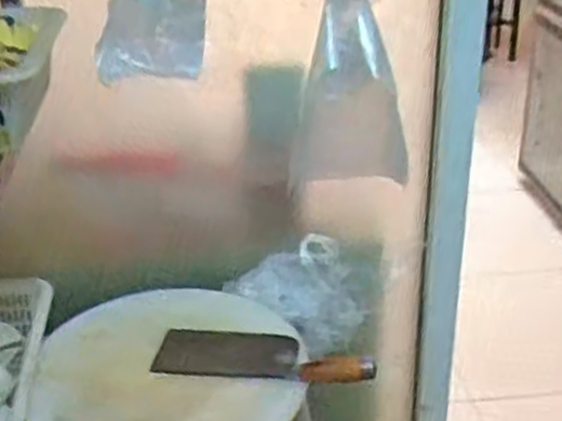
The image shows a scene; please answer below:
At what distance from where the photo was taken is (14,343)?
1164mm

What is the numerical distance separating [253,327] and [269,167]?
0.233 metres

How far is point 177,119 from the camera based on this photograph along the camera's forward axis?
3.699ft

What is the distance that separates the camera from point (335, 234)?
1.253m

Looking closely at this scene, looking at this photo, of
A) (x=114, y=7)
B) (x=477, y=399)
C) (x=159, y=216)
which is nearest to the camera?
(x=114, y=7)

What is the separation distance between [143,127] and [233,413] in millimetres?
406

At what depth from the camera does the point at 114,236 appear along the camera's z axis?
1.278m

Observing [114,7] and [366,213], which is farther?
[366,213]

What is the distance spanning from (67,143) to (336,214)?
0.402 meters

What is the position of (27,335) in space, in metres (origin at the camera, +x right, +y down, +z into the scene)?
(-0.367, 0.180, 1.180)

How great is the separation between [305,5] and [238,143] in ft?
0.675

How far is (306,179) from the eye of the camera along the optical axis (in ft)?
4.014

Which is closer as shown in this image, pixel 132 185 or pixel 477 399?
pixel 132 185

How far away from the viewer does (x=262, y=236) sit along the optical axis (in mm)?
1262

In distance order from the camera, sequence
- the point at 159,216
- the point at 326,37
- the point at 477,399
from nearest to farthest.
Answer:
the point at 326,37, the point at 159,216, the point at 477,399

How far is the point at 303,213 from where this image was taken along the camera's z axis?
1227 millimetres

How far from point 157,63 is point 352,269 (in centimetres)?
42.4

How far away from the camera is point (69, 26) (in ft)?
3.347

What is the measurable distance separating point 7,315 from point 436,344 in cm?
70.0

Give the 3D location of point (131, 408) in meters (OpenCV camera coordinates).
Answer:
(-0.183, 0.243, 1.003)

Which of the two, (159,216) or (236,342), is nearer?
(236,342)

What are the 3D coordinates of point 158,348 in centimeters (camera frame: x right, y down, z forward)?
(-16.7, 18.8, 112.1)

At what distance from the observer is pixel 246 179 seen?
1193mm
